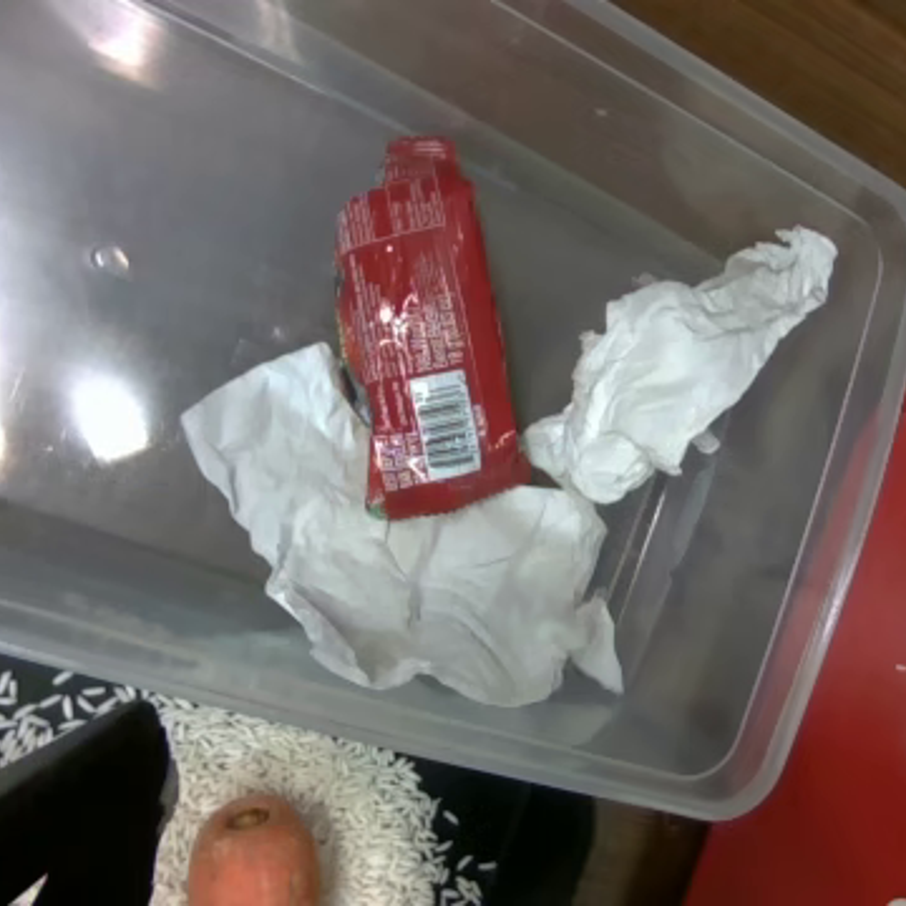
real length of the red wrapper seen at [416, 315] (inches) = 4
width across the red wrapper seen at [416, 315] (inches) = 2
